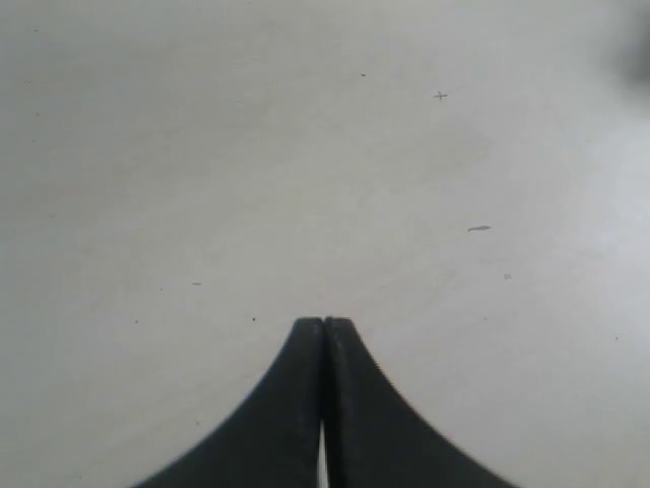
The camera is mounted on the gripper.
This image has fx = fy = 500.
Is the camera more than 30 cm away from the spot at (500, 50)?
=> yes
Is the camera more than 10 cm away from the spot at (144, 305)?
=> yes
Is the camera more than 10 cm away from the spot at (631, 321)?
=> yes
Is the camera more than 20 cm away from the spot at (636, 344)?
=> yes
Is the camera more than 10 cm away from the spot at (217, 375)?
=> yes
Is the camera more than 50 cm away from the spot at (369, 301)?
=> no
